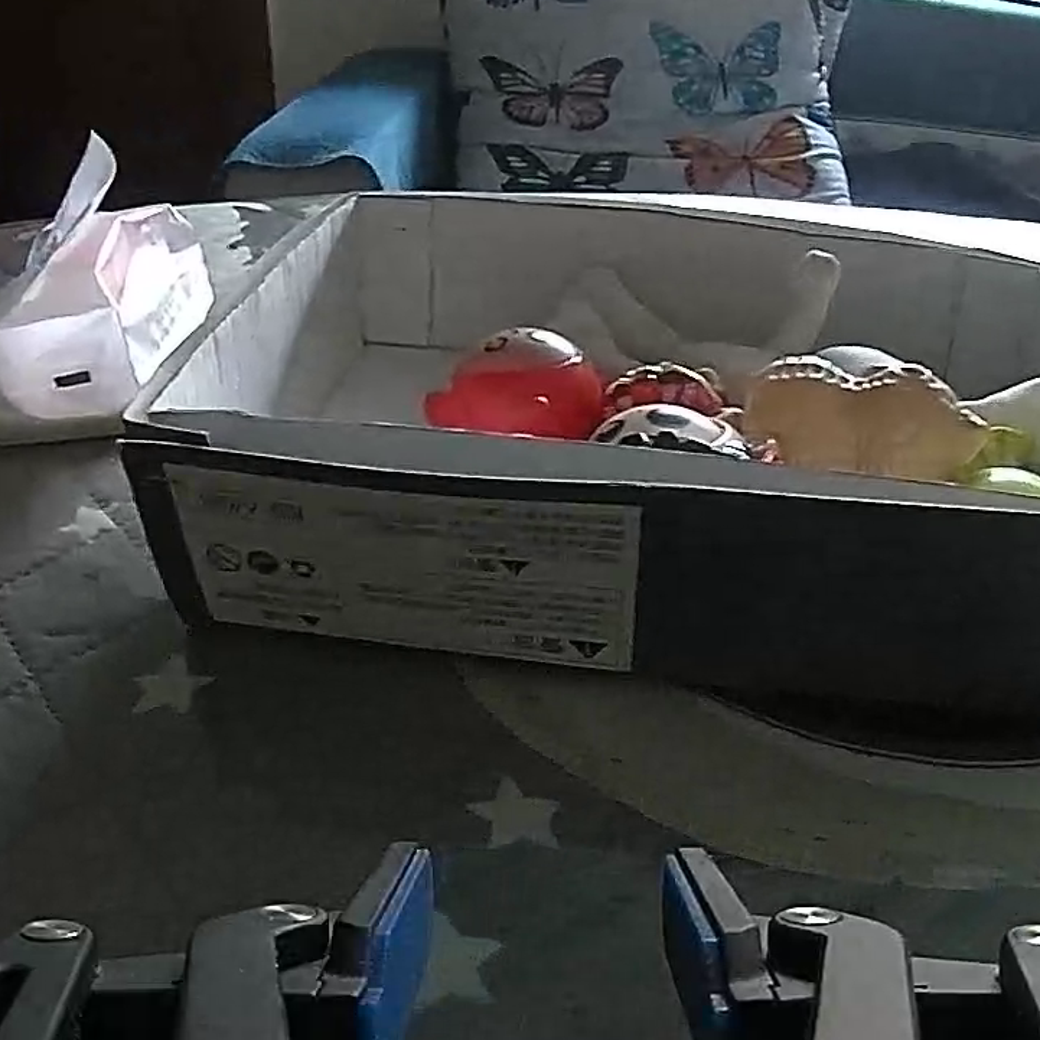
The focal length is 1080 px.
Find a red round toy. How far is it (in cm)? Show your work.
Pixel: (518, 393)
Edge pixels: (447, 378), (604, 387)
Size in the image = √((604 − 447)² + (387 − 378)²) = 157 px
True size ≈ 5.0 cm
Distance = focal length × true size / size in the image = 1080 × 5.0 / 157 = 34.4 cm
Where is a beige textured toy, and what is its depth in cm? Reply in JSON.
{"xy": [857, 417], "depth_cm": 29.4}
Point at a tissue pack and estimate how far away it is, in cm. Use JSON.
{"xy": [94, 320], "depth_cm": 36.5}
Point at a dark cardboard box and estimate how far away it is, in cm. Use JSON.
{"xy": [902, 579], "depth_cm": 24.8}
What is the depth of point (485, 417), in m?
0.327
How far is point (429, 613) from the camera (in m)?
0.278
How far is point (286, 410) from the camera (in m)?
0.364
